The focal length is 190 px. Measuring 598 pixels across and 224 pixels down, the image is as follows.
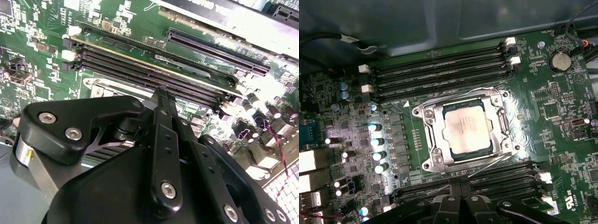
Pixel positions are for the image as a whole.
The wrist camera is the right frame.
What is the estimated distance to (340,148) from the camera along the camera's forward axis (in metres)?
0.19

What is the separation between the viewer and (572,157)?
190 mm

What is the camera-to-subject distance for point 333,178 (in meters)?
0.18

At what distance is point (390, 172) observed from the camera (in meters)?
0.18

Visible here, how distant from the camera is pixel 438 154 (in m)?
0.18

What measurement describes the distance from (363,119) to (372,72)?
1.97 inches

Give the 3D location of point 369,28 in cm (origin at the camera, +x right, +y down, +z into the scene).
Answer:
(-6.3, -6.9, 14.9)

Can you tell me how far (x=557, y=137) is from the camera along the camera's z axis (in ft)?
0.63

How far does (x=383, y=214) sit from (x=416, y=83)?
0.13m

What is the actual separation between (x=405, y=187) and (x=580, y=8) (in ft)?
0.80

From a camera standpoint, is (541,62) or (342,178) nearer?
(342,178)

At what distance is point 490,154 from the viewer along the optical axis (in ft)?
0.60

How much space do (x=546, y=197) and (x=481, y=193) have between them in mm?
59

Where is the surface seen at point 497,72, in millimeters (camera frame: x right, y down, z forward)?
(53, -43, 196)

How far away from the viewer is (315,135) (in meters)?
0.18
